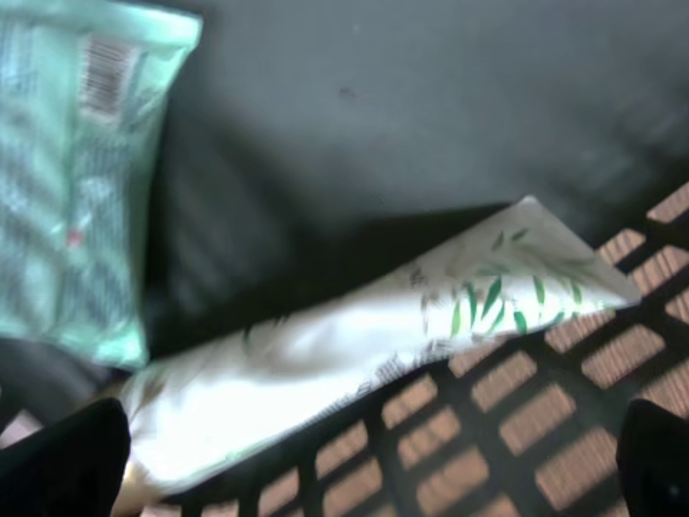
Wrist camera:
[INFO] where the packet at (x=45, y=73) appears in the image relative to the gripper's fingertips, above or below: above
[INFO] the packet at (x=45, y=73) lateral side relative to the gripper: left
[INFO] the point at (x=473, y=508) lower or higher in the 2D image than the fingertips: lower
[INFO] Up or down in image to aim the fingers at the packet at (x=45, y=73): up
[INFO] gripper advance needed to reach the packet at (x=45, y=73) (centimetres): 9.5
